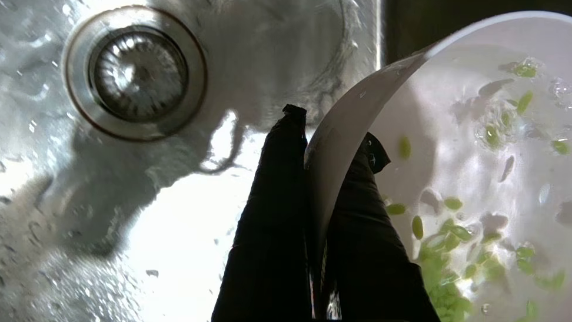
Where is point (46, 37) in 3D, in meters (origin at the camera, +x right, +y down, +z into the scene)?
(-0.193, -0.099, 0.300)

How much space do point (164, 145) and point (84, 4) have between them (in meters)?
0.133

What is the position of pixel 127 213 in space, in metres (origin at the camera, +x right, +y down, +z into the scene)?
(-0.147, 0.049, 0.355)

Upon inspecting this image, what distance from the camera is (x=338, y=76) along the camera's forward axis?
0.385 metres

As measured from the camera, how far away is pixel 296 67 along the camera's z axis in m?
0.371

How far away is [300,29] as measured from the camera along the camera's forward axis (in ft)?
1.191

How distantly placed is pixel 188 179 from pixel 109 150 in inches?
2.93

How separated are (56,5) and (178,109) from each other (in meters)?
0.125

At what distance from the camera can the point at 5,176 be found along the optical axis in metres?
0.313

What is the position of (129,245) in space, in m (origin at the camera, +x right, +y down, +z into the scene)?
(-0.148, 0.080, 0.360)

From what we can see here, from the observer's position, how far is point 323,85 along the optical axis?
0.383 meters

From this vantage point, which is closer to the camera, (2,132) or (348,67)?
(2,132)

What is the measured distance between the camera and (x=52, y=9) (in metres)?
0.297

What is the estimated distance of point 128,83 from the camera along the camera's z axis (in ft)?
1.087

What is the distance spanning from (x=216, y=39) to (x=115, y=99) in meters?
0.103

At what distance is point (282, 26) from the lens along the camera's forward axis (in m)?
0.357

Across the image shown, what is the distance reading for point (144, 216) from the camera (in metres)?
0.360

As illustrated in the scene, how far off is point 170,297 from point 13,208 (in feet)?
0.536

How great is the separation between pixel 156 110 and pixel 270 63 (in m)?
0.114
